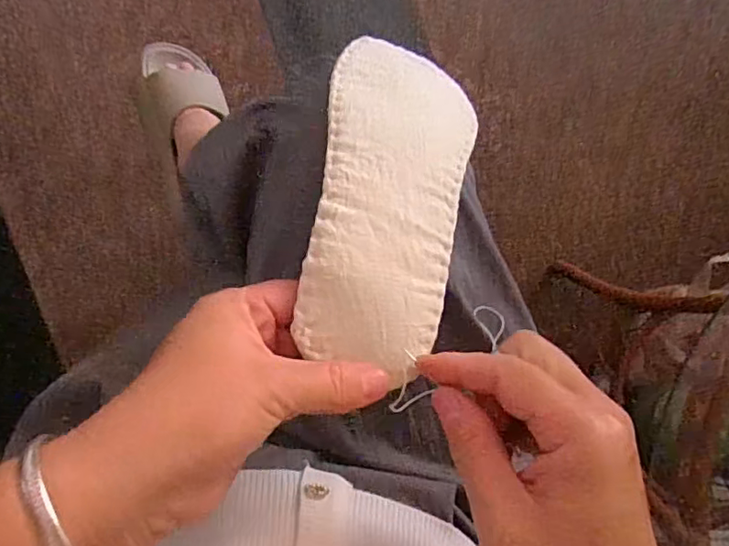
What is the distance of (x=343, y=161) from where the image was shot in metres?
0.272

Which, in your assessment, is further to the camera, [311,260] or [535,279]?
[535,279]

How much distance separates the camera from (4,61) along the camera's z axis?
2.872 feet

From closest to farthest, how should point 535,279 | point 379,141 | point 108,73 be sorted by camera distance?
point 379,141, point 108,73, point 535,279

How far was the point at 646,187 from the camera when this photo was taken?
2.707 feet

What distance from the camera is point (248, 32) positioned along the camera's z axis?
90.7 centimetres

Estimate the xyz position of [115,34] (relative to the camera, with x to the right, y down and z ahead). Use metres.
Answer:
(-0.396, -0.380, 0.906)

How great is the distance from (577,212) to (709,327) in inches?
10.50

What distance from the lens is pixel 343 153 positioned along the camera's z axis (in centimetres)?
27.4

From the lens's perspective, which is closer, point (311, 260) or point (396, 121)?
point (311, 260)

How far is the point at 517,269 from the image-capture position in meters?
1.021

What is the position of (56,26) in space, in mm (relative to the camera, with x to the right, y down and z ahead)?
(-481, -385, 889)

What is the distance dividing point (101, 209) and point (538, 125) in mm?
724

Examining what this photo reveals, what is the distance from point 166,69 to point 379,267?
560mm

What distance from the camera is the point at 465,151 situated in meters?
0.305

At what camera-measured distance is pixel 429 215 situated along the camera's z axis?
0.274 m

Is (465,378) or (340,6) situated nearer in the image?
(465,378)

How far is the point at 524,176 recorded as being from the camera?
0.977 m

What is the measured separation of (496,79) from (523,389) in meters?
0.877

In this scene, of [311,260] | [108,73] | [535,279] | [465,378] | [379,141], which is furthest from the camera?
[535,279]

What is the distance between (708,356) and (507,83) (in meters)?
0.535

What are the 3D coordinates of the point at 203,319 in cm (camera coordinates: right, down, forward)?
(-6.5, 1.9, 23.2)

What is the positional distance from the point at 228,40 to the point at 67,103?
0.887ft
